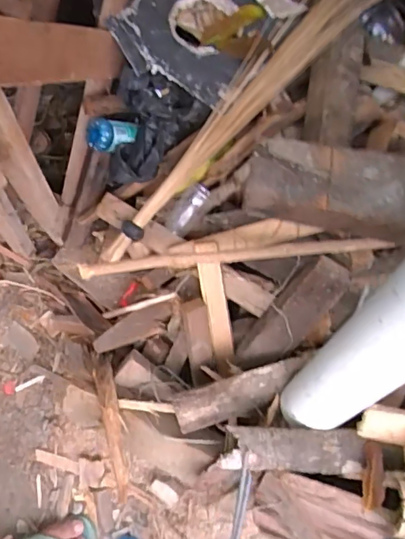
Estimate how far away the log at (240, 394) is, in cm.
82.7
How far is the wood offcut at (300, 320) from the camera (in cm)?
84.3
